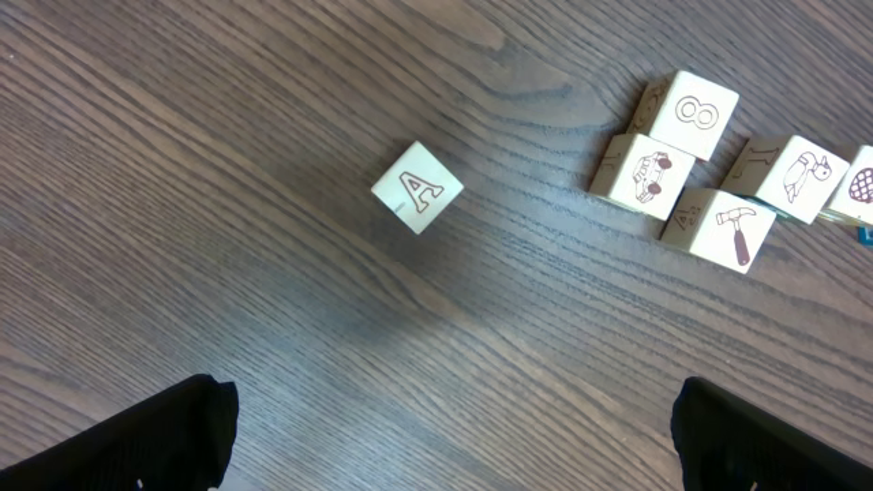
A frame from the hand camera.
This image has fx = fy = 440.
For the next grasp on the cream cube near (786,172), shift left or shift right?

right

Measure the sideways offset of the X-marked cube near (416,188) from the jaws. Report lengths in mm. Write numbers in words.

nine millimetres to the left

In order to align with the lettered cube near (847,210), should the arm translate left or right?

right

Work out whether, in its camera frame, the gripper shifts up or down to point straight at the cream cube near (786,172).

up

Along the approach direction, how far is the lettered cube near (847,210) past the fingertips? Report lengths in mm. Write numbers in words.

one hundred thirteen millimetres

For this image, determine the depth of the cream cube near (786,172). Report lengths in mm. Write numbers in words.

one hundred ninety-three millimetres

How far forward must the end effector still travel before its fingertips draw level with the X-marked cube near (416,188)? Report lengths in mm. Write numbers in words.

one hundred fourteen millimetres

